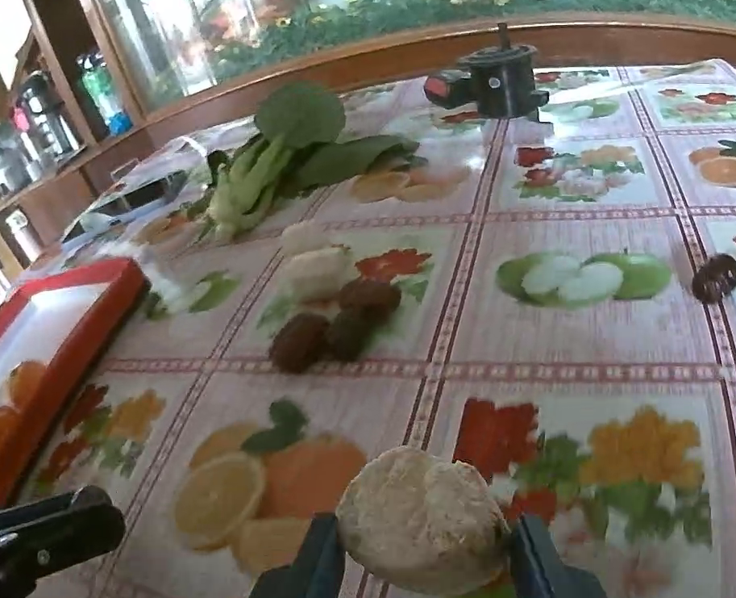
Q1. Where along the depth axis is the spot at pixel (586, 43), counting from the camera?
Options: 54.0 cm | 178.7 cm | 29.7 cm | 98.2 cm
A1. 98.2 cm

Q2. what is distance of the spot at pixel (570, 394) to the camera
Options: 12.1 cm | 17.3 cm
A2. 17.3 cm

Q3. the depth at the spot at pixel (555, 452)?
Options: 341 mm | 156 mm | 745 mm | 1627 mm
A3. 156 mm

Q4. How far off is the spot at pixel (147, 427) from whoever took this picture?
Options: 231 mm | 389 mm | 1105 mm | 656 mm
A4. 231 mm

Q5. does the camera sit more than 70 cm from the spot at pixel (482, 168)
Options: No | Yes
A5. No

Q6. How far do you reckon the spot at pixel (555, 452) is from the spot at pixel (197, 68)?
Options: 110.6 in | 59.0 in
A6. 59.0 in

